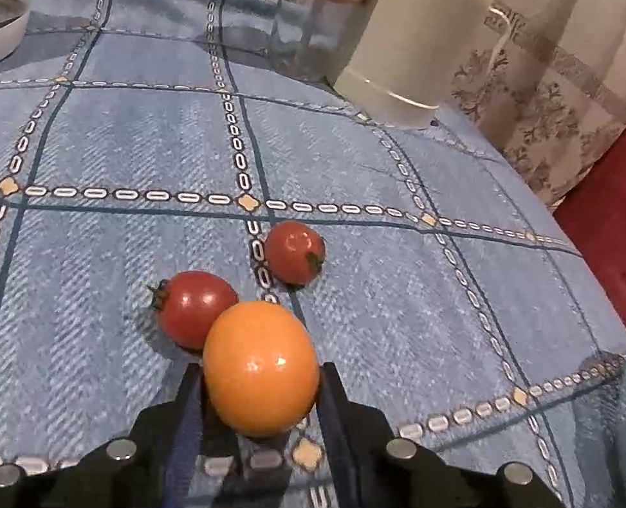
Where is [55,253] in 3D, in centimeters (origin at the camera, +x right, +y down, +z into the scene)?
(-10.8, -0.1, 14.2)

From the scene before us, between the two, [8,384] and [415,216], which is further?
[415,216]

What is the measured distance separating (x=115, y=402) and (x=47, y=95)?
0.222 metres

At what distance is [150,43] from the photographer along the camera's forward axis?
0.317 metres

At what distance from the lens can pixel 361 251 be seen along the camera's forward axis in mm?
213

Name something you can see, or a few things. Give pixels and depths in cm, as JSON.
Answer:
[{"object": "larger red tomato", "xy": [195, 308], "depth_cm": 12.6}, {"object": "smaller red tomato", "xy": [293, 254], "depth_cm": 16.9}, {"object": "blue checked tabletop", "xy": [73, 267], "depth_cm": 14.2}, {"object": "cream thermos jug", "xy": [426, 16], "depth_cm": 30.4}]

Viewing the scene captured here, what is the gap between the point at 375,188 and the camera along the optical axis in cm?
26.0

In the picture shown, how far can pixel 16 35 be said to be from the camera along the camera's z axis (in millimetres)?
240

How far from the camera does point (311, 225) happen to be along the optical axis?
214 mm

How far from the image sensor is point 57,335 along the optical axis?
0.121 m

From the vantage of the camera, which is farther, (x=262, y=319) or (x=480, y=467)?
(x=480, y=467)

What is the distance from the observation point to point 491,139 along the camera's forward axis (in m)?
0.758

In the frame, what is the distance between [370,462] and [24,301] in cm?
13.5

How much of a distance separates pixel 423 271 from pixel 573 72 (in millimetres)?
735

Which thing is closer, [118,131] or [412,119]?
[118,131]

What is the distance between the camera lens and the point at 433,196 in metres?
0.285

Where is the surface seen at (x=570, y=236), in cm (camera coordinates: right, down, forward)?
(75.6, -5.9, 97.7)

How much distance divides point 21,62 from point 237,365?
32.5 cm
